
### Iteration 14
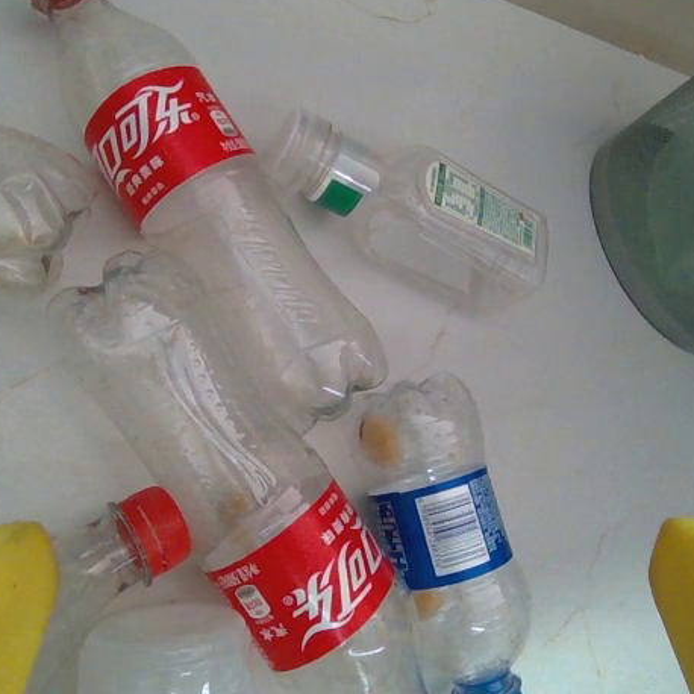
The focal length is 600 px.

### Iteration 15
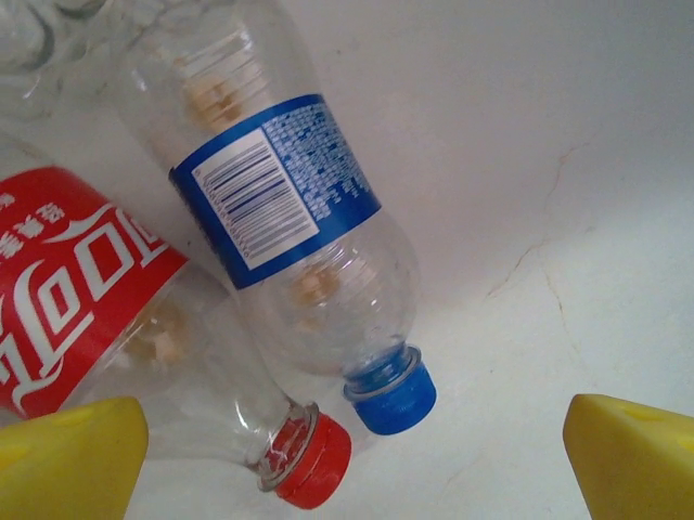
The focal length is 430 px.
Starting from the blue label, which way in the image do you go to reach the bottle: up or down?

up

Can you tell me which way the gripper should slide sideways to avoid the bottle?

right

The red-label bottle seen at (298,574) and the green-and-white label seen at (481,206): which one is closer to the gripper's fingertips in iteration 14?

red-label bottle

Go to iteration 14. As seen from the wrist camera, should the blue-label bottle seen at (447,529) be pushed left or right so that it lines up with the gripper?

left

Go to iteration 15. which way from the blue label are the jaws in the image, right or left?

right

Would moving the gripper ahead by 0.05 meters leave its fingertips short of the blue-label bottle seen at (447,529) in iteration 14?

Yes.

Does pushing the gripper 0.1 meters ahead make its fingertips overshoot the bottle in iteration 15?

Yes.

